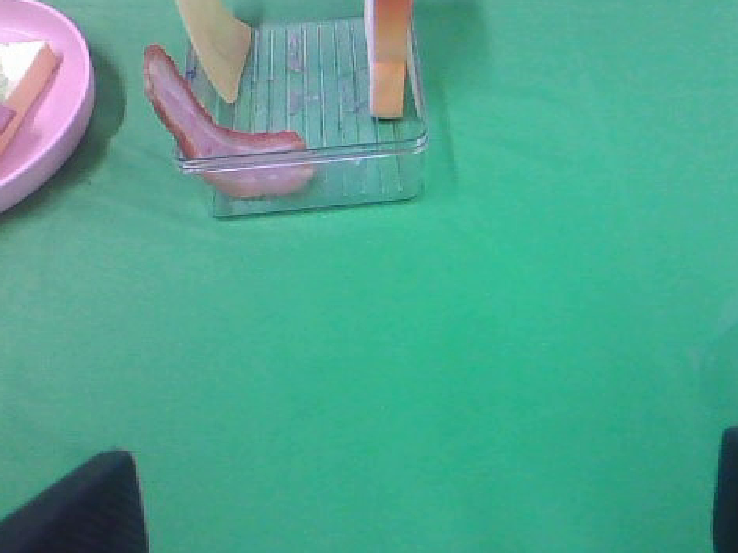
**Question:** lateral delta fingertips to the bacon strip at 199,137
**Answer:** 10.9 cm to the left

**Question:** In gripper terms, how much left/right and up/down until the tool tip points at the bread slice at 394,52?
**Answer:** 0.5 cm to the left; 3.9 cm up

**Question:** The bread slice at 394,52: still ahead of the fingertips after they advance 20 cm in the direction they face? Write 1 for yes and 0 for no.
**Answer:** 1

**Question:** The bacon strip at 199,137 — depth?
**Answer:** 42.0 cm

